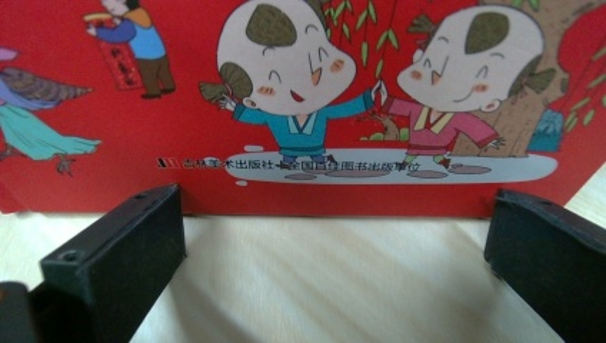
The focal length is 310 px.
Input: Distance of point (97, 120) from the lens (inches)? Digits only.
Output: 2.8
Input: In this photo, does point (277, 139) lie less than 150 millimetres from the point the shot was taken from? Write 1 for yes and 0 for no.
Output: 1
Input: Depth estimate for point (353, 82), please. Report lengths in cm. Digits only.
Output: 6.2
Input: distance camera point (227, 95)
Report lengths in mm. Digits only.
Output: 65
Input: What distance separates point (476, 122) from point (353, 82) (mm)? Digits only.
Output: 29
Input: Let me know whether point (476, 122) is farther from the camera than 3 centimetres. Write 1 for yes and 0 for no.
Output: 1
